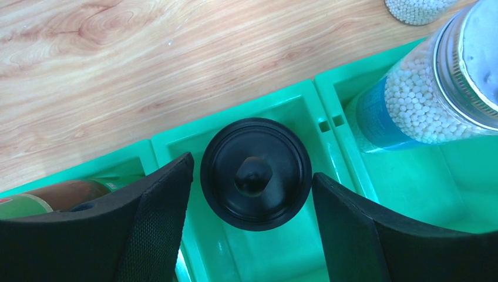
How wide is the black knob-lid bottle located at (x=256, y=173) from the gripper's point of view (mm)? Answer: Roughly 60 millimeters.
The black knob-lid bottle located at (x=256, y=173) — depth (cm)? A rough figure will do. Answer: Looks like 12 centimeters.
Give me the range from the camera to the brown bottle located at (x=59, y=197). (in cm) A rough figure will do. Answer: 13 centimeters from the camera.
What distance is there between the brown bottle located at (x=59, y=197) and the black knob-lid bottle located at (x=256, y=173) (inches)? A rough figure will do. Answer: My estimate is 4 inches.
